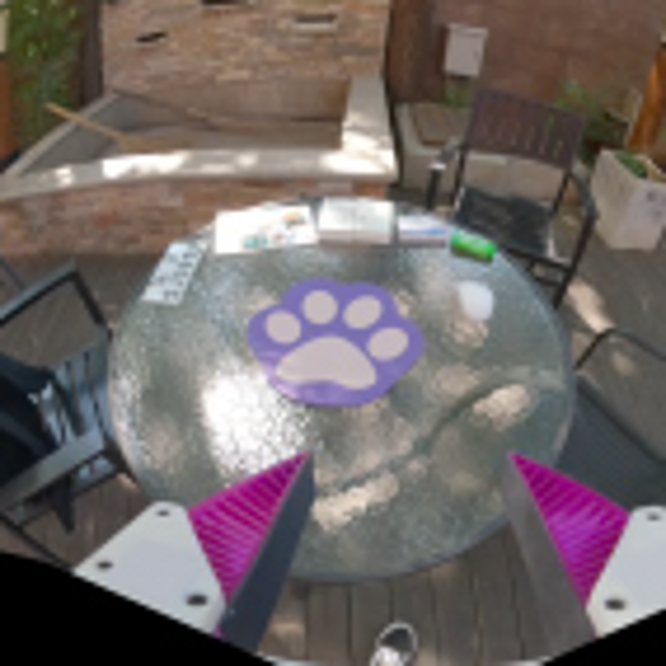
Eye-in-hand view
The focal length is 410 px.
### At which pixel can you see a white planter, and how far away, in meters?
(635, 194), 1.77 metres

